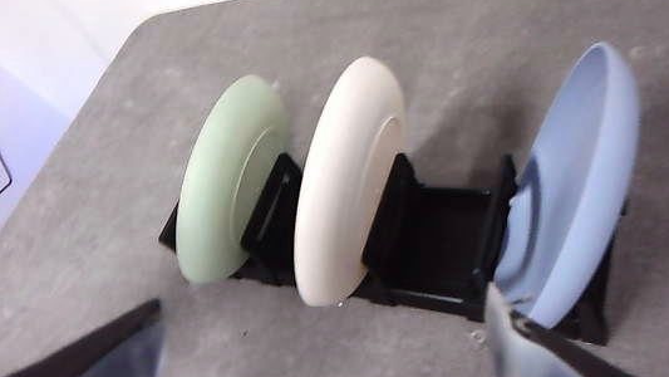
Q1. Where along the depth axis is the rack @ x=441, y=238, counting from the camera?
A1. Roughly 0.49 m

Q2. Does the rack @ x=441, y=238 lie on the left-hand or right-hand side of the gripper?
A2. Right

Q3. Distance the end effector must still advance to draw level with the green plate @ x=226, y=200?
A3. Roughly 0.32 m

Q4. need to line the fingers up with the green plate @ x=226, y=200, which way, left or right?
A4. Left

